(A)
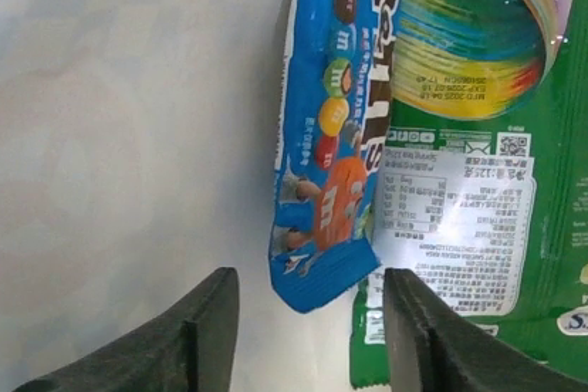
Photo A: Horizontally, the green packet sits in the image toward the right.
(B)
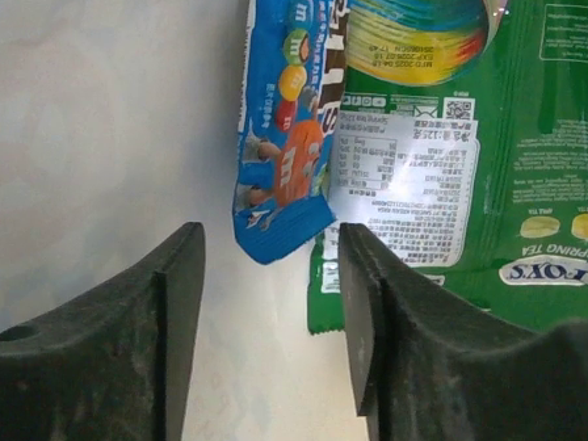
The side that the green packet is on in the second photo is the right.
